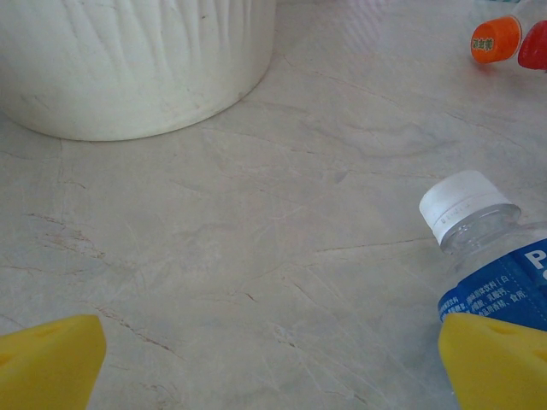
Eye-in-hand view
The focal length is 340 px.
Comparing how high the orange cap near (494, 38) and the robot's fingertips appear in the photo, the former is higher.
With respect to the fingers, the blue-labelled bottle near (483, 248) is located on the right.
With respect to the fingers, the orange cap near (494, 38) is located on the right.
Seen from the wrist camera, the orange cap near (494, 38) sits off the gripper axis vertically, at 0.076 metres up.
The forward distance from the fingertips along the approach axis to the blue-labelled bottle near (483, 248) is 0.034 metres.
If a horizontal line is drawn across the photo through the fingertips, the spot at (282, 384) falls below it.
